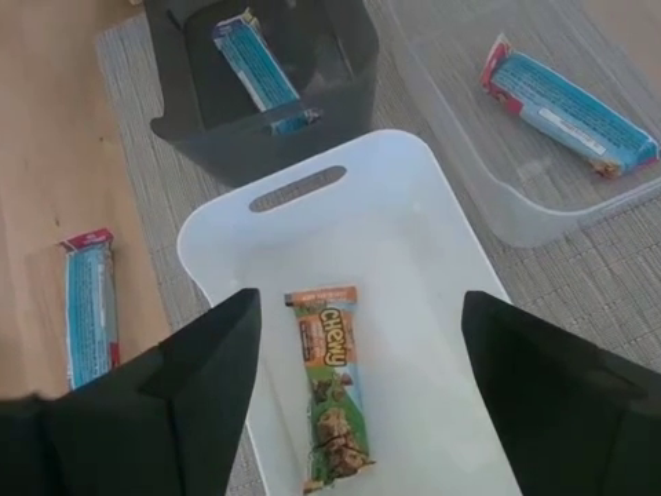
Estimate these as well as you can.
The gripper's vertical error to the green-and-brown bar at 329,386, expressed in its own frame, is 10.5 centimeters down.
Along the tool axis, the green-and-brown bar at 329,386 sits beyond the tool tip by 11.1 centimeters.
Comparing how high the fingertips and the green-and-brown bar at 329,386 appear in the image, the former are higher.
